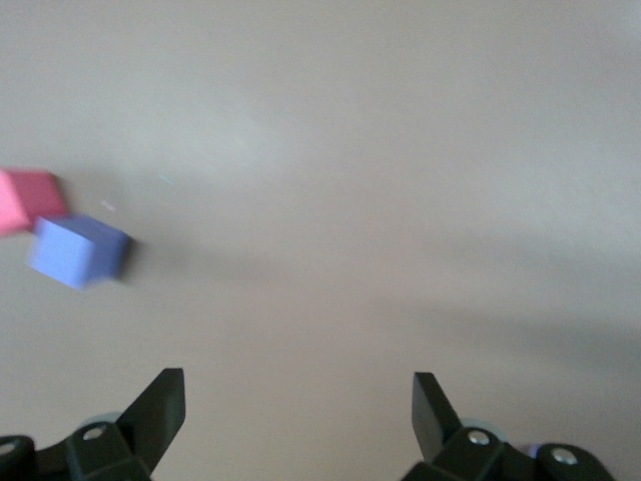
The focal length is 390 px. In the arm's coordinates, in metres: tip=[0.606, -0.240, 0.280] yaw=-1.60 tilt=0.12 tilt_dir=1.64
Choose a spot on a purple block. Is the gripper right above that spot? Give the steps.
Purple block: at (78, 251)
Where the gripper would land: (345, 274)
Error right in the picture: about -0.285 m
Error up in the picture: about 0.035 m
Picture right, in the arm's axes = (cos(yaw), sin(yaw)) = (cos(-1.60), sin(-1.60)) = (-0.029, -1.000)
Picture up, in the arm's axes = (-sin(yaw), cos(yaw)) = (1.000, -0.029)
Move = error right * picture right + error up * picture up = -0.285 * (-0.029, -1.000) + 0.035 * (1.000, -0.029) = (0.043, 0.284) m
New position = tip + move = (0.606, -0.240) + (0.043, 0.284) = (0.649, 0.044) m
Distance to move = sqrt(0.043^2 + 0.284^2) = 0.287 m
Lined up (within 0.02 m)? 0.287 >= 0.02, so no
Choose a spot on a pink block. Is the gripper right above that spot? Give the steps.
Pink block: at (30, 194)
Where the gripper would land: (345, 274)
Error right in the picture: about -0.350 m
Error up in the picture: about 0.097 m
Picture right, in the arm's axes = (cos(yaw), sin(yaw)) = (cos(-1.60), sin(-1.60)) = (-0.029, -1.000)
Picture up, in the arm's axes = (-sin(yaw), cos(yaw)) = (1.000, -0.029)
Move = error right * picture right + error up * picture up = -0.350 * (-0.029, -1.000) + 0.097 * (1.000, -0.029) = (0.107, 0.347) m
New position = tip + move = (0.606, -0.240) + (0.107, 0.347) = (0.713, 0.107) m
Distance to move = sqrt(0.107^2 + 0.347^2) = 0.363 m
Lined up (within 0.02 m)? 0.363 >= 0.02, so no
